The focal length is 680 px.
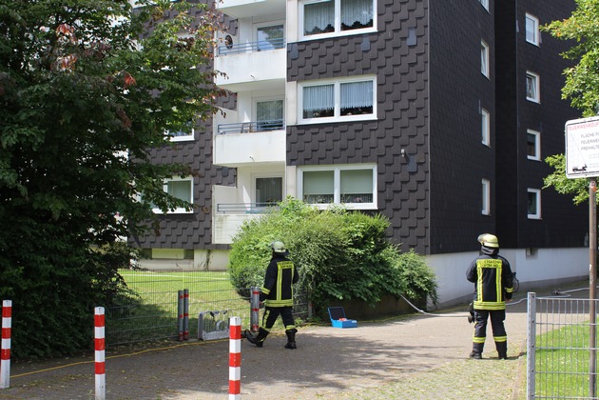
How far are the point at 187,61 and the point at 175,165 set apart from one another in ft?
5.88

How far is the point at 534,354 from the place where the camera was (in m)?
6.72

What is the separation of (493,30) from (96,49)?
21.5 m

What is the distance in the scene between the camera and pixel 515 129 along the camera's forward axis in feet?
93.4

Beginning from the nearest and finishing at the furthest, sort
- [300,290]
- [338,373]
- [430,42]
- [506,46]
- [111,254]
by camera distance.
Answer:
[338,373] < [111,254] < [300,290] < [430,42] < [506,46]

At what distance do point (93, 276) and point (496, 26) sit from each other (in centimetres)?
2332

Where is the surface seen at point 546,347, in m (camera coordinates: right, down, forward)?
(2.61, 1.55, 7.24)

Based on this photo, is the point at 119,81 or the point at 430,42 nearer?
the point at 119,81

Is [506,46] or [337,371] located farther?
[506,46]

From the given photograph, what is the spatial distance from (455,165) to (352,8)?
6118 millimetres

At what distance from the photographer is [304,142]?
22109 mm

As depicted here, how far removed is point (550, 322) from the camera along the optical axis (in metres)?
7.12

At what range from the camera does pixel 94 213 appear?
10938 mm

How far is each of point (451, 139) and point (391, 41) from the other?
3.75m

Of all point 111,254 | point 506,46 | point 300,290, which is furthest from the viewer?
point 506,46

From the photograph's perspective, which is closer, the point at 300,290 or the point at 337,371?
the point at 337,371

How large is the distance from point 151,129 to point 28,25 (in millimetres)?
2379

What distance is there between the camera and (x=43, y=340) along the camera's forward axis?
10242 millimetres

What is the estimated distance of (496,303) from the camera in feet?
34.8

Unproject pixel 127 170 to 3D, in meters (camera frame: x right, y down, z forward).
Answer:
(-2.85, -0.50, 11.38)

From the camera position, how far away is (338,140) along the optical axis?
2158 cm

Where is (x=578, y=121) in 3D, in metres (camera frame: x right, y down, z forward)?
(2.77, -0.78, 6.81)

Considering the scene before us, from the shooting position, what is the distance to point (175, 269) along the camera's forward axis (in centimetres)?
2620
